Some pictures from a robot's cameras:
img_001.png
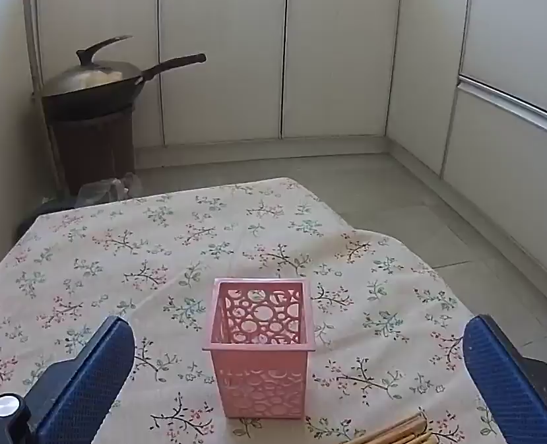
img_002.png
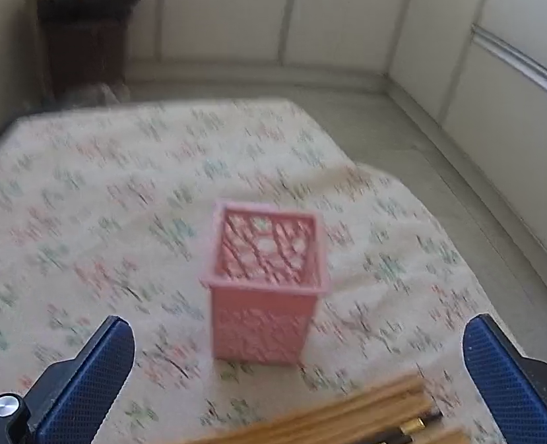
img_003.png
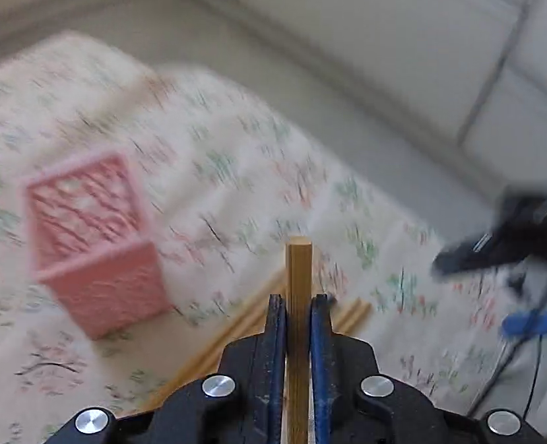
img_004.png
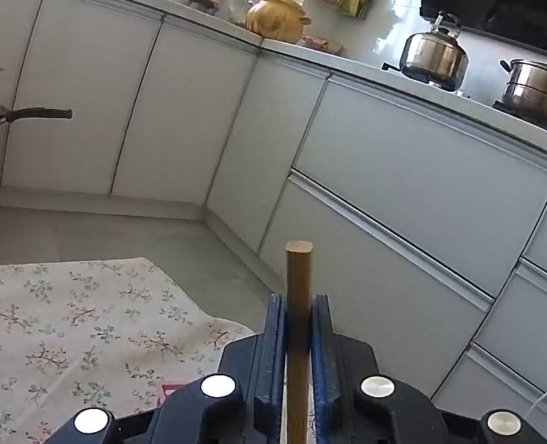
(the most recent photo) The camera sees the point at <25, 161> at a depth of 1115 mm.
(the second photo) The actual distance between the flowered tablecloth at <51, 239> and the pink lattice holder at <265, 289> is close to 242 mm.
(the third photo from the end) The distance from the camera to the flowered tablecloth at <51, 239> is 354 mm.
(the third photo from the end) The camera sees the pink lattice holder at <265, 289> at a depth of 238 mm.
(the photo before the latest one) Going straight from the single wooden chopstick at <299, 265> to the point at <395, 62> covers 780 mm.
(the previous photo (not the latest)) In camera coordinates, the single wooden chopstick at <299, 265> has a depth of 110 mm.
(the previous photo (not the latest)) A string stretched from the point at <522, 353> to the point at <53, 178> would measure 681 mm.
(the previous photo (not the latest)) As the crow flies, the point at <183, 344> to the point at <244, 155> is 198 mm.
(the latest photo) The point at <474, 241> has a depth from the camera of 818 mm.
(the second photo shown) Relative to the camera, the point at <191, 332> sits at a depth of 313 mm.
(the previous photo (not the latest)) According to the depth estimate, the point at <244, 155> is 396 mm from the camera.
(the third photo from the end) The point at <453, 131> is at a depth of 1058 mm.
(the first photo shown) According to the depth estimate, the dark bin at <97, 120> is 951 mm from the camera.
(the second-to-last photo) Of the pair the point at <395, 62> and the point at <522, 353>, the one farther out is the point at <395, 62>.
